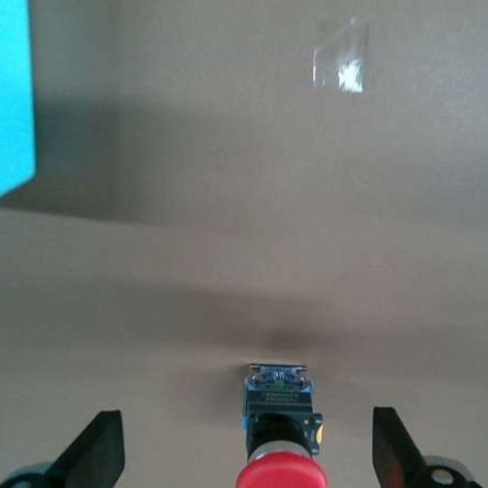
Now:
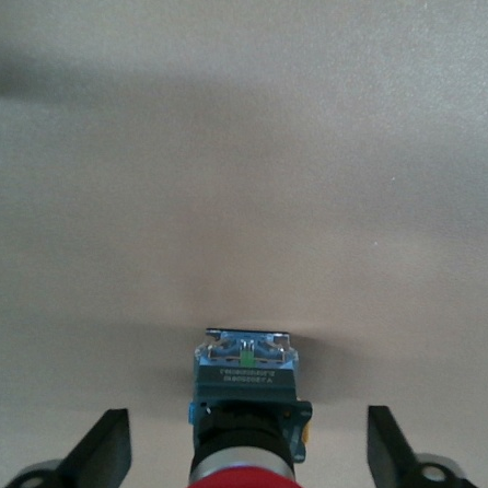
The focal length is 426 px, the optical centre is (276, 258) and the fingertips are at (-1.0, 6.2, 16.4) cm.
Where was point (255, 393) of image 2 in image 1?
[286, 408]
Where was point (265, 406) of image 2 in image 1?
[292, 417]
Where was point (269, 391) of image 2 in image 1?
[295, 407]
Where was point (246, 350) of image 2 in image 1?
[278, 379]
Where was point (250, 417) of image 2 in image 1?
[283, 423]
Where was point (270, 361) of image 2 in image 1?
[295, 387]
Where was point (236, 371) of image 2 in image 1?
[273, 394]
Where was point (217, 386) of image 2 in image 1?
[261, 404]
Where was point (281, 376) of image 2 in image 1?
[302, 397]
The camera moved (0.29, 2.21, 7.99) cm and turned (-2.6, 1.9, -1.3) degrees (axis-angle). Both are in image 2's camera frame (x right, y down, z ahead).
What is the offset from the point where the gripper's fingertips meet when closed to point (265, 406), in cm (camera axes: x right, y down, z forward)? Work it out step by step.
Match in image 1: (292, 417)
Lens distortion: small, but the point shifts too little to triangulate reliably
Depth ≈ 14.6 cm
Right of the camera = (x - centre x) · depth / focal length = (265 - 276) · 14.6 / 426 = -0.4 cm
Down from the camera = (y - centre y) · depth / focal length = (406 - 258) · 14.6 / 426 = 5.1 cm
Offset = (right, down, depth) - fingertips = (-0.4, 5.1, 14.6) - (-1.0, 6.2, 16.4) = (0.6, -1.1, -1.8) cm
Would the fingertips close on that exact spot? maybe
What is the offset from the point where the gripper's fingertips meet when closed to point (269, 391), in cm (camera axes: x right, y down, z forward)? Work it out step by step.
Match in image 1: (295, 407)
Lens distortion: small
Corrected for the turn = (295, 407) rotated by (2.6, -1.9, 1.3) degrees = (278, 386)
Disparity in x = 278 - 269 = 9 px, too small to triangulate
Depth ≈ 15.0 cm
Right of the camera = (x - centre x) · depth / focal length = (269 - 276) · 15.0 / 426 = -0.2 cm
Down from the camera = (y - centre y) · depth / focal length = (391 - 258) · 15.0 / 426 = 4.7 cm
Offset = (right, down, depth) - fingertips = (-0.2, 4.7, 15.0) - (-1.0, 6.2, 16.4) = (0.8, -1.5, -1.4) cm
Would the fingertips close on that exact spot? maybe
